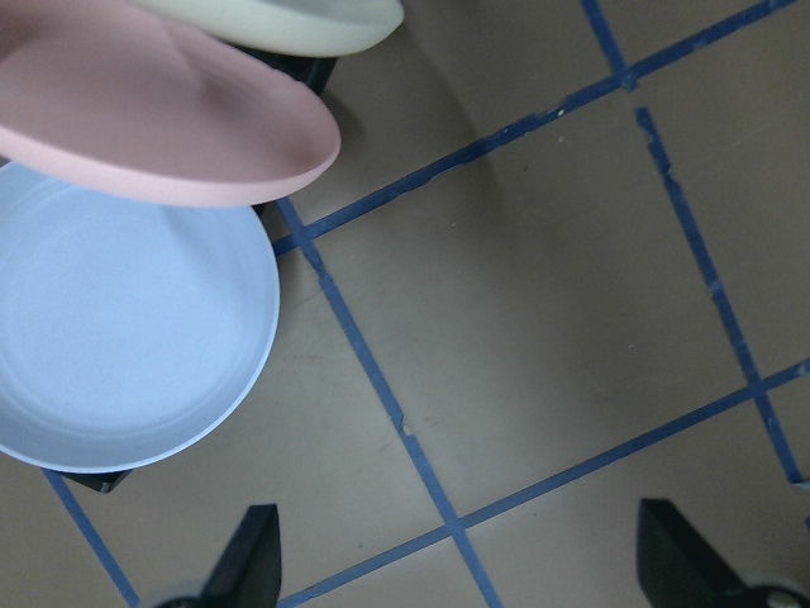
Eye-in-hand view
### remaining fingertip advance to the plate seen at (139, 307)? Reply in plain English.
About 9.0 inches, forward only.

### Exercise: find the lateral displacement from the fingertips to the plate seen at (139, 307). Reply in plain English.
Maybe 7.4 inches to the left.

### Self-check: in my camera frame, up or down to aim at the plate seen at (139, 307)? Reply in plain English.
The gripper should go up.

